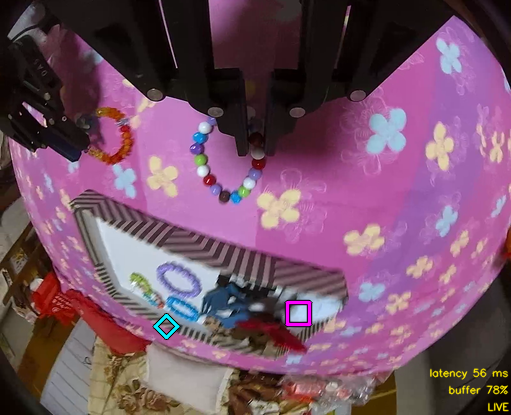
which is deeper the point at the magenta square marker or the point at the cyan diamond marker point at the cyan diamond marker
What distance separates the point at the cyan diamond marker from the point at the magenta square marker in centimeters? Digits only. 26
